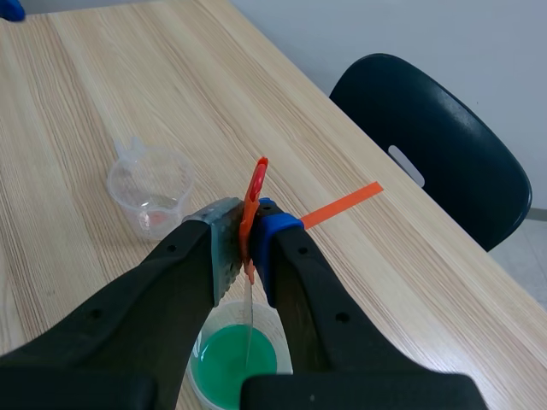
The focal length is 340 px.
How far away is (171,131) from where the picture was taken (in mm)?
533

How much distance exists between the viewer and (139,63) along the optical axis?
2.033 feet

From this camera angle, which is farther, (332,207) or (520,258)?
(520,258)

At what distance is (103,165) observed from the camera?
475 millimetres

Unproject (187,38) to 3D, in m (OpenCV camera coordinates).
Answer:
(-0.189, -0.345, 0.693)

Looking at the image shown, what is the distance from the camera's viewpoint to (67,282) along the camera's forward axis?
0.375m

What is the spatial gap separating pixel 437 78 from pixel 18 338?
110.5 centimetres

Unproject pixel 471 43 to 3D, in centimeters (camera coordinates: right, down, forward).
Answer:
(52.6, -43.6, 89.8)

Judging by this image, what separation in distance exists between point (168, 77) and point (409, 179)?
18.33 inches

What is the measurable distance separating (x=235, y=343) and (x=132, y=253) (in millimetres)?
169

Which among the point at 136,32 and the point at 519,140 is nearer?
the point at 136,32

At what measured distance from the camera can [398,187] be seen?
1.779 feet

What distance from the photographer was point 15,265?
0.377m

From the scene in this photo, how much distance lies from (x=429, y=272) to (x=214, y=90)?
46.8 cm

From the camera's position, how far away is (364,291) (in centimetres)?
42.6

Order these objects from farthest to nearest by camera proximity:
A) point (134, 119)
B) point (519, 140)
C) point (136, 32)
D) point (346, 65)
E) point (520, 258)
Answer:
1. point (520, 258)
2. point (519, 140)
3. point (346, 65)
4. point (136, 32)
5. point (134, 119)

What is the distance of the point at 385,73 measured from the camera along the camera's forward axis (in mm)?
645

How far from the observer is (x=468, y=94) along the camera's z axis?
102.2cm

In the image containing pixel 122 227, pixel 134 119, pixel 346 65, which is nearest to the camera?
pixel 122 227

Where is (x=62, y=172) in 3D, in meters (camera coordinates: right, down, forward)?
(-0.299, -0.042, 0.458)

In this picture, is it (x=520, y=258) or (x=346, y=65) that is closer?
(x=346, y=65)

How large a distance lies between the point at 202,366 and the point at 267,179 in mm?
271

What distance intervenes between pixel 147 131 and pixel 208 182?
13.9 centimetres
